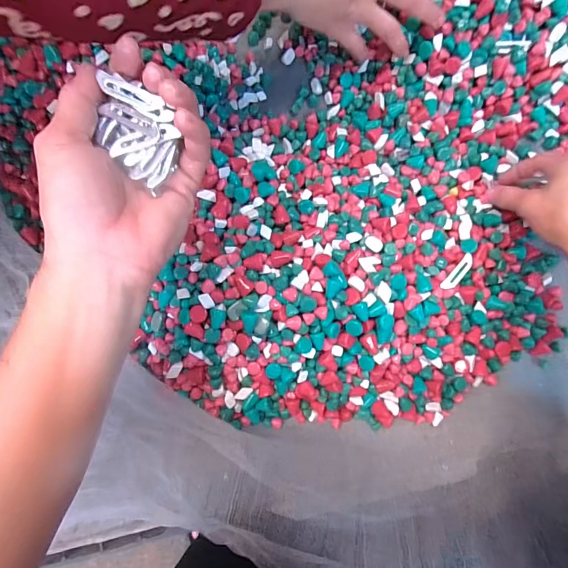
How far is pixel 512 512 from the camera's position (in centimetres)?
32.3

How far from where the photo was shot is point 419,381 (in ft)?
1.14

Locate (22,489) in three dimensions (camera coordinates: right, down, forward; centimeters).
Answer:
(-13.3, 10.5, 19.0)

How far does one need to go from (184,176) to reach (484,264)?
287mm

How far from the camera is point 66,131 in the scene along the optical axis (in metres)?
0.18

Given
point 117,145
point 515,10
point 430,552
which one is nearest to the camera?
point 117,145

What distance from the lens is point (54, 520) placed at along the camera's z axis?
0.23 m

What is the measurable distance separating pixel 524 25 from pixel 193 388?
0.44 meters

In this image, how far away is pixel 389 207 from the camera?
0.35m

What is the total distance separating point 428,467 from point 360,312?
6.66 inches

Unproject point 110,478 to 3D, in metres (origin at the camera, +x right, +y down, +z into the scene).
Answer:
(-0.156, 0.175, 0.335)

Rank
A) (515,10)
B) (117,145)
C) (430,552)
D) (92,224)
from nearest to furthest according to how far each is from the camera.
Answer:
(92,224) → (117,145) → (430,552) → (515,10)

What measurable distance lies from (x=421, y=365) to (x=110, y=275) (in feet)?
0.93

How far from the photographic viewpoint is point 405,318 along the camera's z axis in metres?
0.33

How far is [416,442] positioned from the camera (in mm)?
354

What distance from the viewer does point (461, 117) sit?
0.37 m

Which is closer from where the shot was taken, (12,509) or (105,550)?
(12,509)

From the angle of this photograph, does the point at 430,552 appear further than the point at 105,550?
No

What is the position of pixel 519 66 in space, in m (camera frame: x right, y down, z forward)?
(0.222, -0.205, 0.352)

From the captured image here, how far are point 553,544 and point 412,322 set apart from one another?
0.21 meters

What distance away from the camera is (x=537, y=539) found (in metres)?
0.31

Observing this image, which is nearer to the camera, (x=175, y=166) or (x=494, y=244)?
(x=175, y=166)

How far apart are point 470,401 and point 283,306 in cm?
21.3
